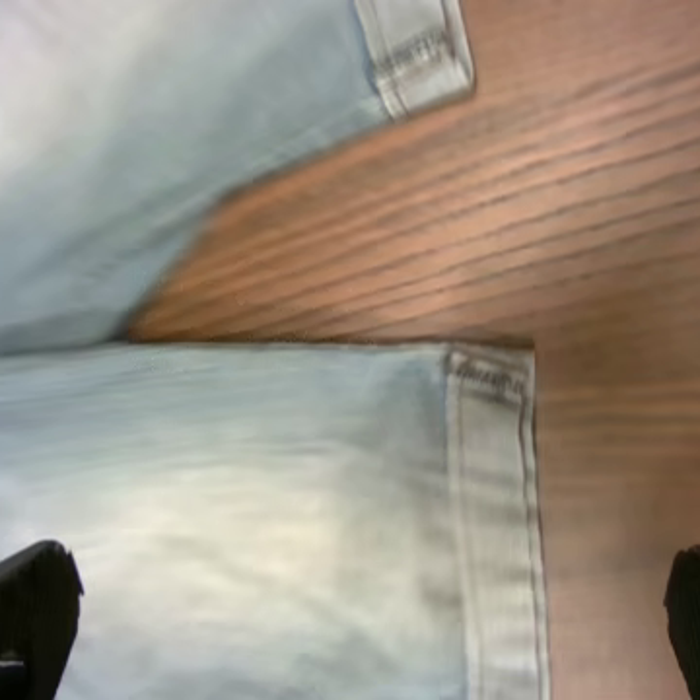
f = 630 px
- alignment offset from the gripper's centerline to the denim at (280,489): Left by 5 cm; down by 12 cm
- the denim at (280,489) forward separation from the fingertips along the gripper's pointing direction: 18 cm
